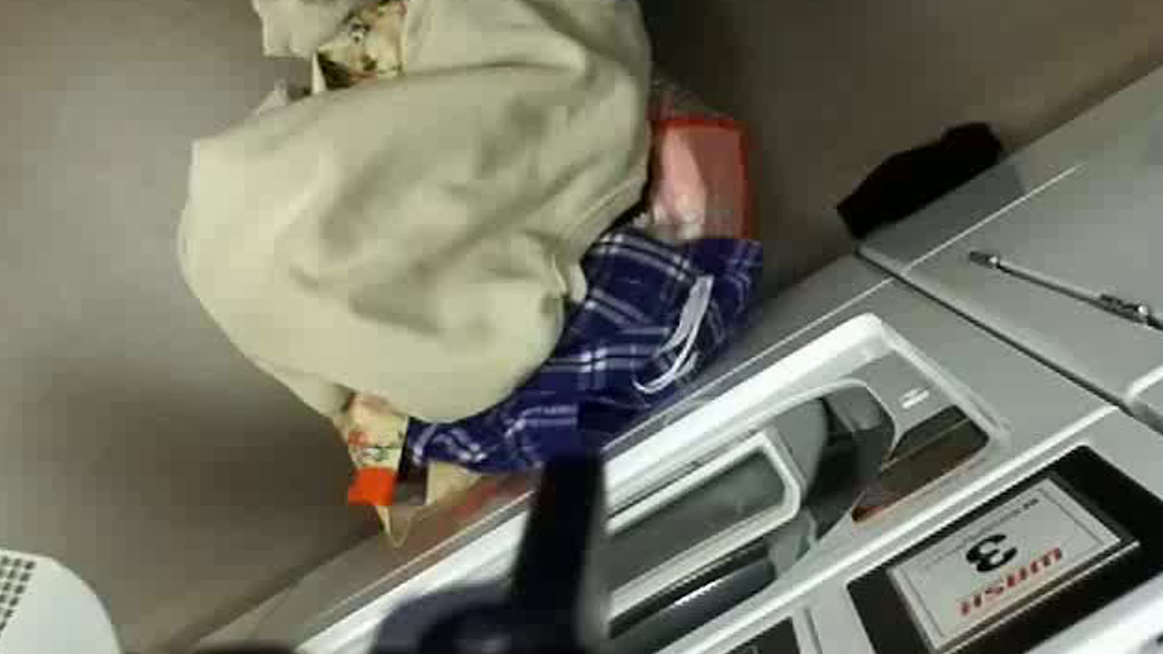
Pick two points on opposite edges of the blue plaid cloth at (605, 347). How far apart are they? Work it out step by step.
Actual size: about 31.8 cm
Opposite edges: (480, 469), (717, 240)
Size in pixels = sqrt((717 - 480)^2 + (469 - 240)^2) = 330 px
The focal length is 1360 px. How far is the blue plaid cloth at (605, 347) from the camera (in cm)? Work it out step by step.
Distance = focal length * actual size / size in pixels = 1360 * 31.8 / 330 = 131.1 cm
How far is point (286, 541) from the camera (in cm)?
151.0
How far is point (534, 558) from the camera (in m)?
0.131
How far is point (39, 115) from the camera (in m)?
1.427
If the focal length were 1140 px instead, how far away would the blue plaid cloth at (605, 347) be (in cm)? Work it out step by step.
Distance = focal length * actual size / size in pixels = 1140 * 31.8 / 330 = 109.9 cm
